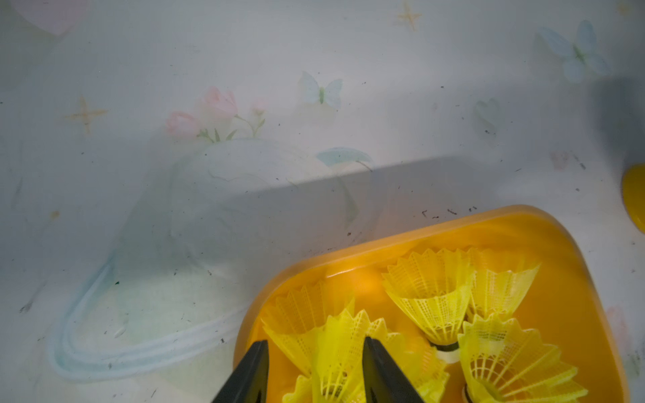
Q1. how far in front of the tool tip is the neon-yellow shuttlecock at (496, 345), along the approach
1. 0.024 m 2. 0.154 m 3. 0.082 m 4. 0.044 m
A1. 4. 0.044 m

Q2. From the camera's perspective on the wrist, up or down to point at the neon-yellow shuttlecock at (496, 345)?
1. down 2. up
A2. 1. down

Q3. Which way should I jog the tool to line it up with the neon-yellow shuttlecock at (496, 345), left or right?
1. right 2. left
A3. 1. right

